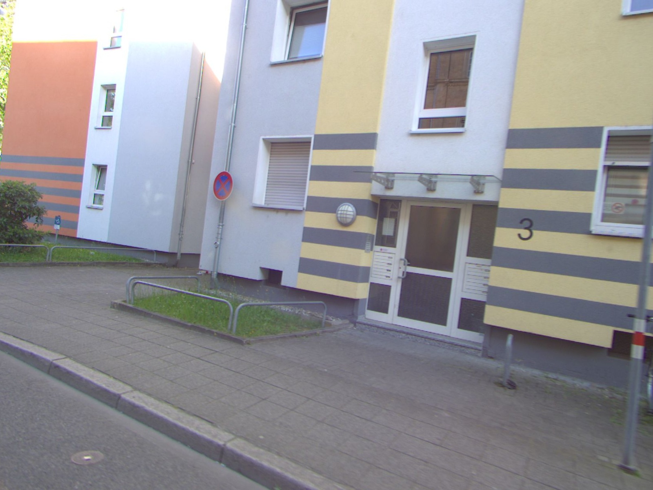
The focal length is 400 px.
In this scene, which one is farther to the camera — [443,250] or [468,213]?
[443,250]

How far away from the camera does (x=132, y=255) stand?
1392 cm

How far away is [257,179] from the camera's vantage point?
8.21 metres

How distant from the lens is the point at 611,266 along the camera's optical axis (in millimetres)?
5186

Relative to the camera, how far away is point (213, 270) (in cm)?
859

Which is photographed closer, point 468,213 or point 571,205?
point 571,205

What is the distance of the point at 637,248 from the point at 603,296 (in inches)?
27.0

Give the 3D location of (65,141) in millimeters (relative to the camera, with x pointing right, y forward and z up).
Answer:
(-9939, 15444, 3769)

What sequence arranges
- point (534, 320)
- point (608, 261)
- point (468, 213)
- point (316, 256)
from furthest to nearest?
1. point (316, 256)
2. point (468, 213)
3. point (534, 320)
4. point (608, 261)

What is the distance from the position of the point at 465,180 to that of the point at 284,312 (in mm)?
3690

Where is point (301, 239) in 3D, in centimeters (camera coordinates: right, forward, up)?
(-47, 758, 10)

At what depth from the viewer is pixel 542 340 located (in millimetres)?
5653

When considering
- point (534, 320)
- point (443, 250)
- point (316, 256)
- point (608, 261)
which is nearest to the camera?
point (608, 261)

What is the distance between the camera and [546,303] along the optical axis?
551 centimetres

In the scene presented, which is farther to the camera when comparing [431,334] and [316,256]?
[316,256]

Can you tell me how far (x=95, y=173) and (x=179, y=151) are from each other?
4.21 meters

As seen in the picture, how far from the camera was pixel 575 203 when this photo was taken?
5433mm

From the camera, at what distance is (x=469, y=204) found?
654 centimetres

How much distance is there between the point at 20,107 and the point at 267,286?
15.5 m

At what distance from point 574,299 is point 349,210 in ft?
11.8

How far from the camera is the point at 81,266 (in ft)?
35.9

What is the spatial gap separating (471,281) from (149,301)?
204 inches

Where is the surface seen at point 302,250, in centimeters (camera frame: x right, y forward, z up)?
(-45, 754, -11)
